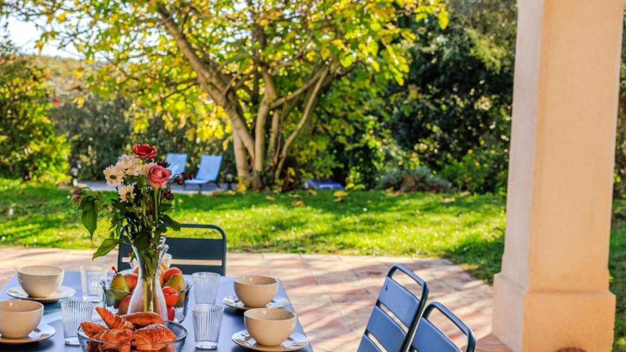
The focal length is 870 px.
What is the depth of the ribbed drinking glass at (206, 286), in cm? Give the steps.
Opposite edges: (206, 271), (206, 304)
Real size ≈ 10.2 cm
Apparent size = 304 − 271 = 33 px
Distance = focal length × real size / apparent size = 870 × 10.2 / 33 = 268.9 cm
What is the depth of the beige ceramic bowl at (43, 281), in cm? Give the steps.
Opposite edges: (17, 277), (63, 277)
Real size ≈ 14.9 cm
Apparent size = 63 − 17 = 46 px
Distance = focal length × real size / apparent size = 870 × 14.9 / 46 = 281.8 cm
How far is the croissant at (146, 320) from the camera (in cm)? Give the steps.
Opposite edges: (123, 317), (165, 322)
Real size ≈ 10.7 cm
Apparent size = √((165 − 123)² + (322 − 317)²) = 42 px
Distance = focal length × real size / apparent size = 870 × 10.7 / 42 = 221.6 cm
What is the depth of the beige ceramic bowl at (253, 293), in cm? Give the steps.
Opposite edges: (233, 286), (278, 286)
Real size ≈ 14.2 cm
Apparent size = 278 − 233 = 45 px
Distance = focal length × real size / apparent size = 870 × 14.2 / 45 = 274.5 cm
